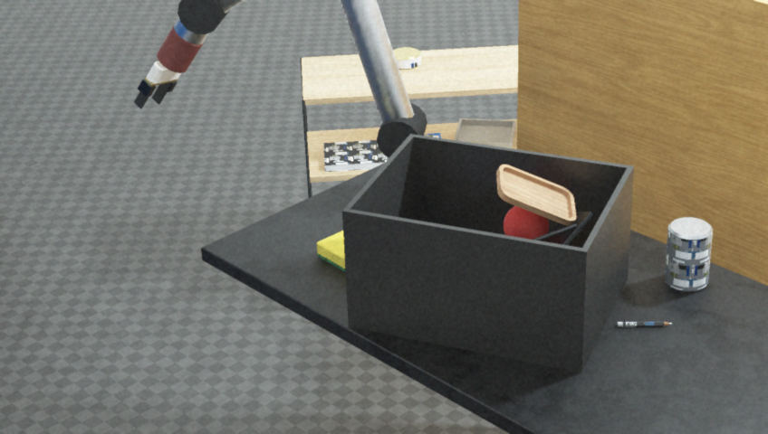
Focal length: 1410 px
Seen from the camera, the can at <688, 254> lies at a depth of 2.36 m.
The distance separating pixel <561, 303> and pixel <239, 276> is roughly 0.65 m.
When pixel <99, 33> and the tray at <535, 194> are compared by camera distance, the farther is pixel <99, 33>.
